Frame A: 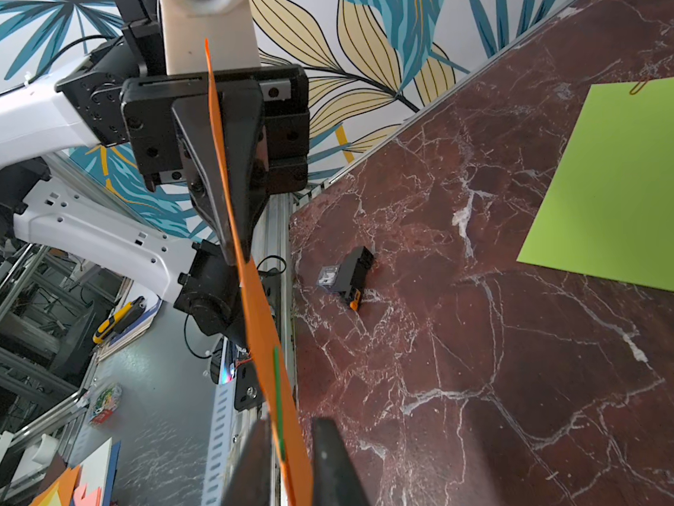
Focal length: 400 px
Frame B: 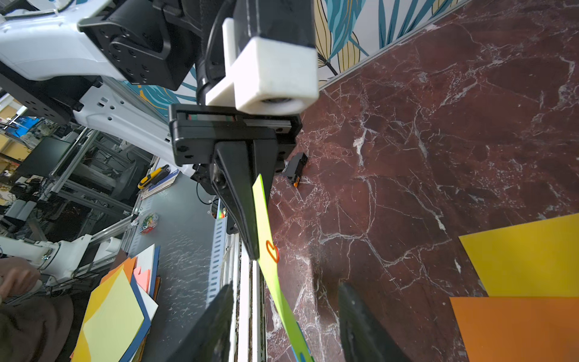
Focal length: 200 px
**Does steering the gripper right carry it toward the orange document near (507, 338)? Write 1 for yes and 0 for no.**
1

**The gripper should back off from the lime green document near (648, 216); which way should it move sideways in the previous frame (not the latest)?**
Left

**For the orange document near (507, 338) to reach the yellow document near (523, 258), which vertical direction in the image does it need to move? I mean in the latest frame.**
Up

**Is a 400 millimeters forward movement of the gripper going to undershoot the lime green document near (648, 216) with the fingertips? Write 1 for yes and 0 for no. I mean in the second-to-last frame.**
0

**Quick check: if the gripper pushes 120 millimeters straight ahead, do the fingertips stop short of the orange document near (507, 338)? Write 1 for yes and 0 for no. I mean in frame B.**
0

